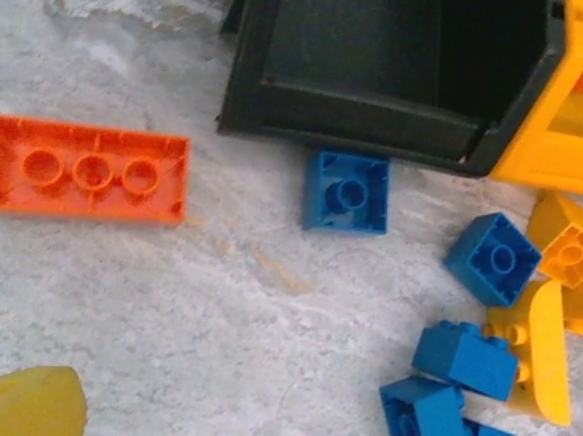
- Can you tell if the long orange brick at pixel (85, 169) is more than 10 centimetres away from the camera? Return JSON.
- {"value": true}
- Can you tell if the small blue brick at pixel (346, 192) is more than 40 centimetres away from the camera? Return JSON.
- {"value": false}
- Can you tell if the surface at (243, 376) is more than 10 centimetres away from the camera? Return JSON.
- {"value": true}
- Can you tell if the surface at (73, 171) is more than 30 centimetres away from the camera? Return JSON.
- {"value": false}
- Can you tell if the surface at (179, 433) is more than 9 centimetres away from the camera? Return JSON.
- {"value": true}
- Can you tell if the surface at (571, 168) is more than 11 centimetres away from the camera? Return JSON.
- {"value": true}
